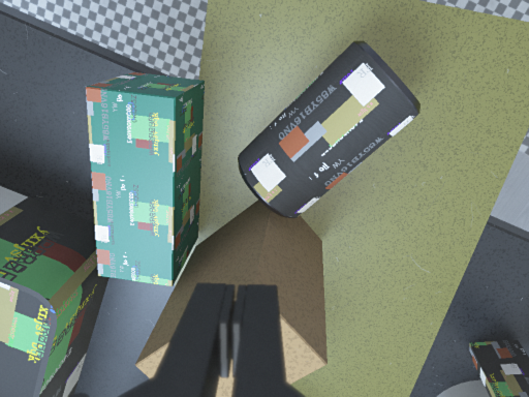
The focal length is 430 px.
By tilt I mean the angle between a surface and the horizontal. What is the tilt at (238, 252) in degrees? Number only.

90

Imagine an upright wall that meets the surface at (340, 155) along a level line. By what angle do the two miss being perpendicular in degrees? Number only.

21

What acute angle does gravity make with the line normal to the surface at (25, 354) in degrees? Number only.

0

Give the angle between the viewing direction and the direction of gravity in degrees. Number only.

24

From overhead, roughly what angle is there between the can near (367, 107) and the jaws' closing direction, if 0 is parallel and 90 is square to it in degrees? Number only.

46

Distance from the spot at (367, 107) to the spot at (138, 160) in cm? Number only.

15.1

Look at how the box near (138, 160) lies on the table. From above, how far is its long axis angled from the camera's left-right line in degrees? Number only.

84

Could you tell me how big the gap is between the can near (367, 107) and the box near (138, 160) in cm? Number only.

3.6

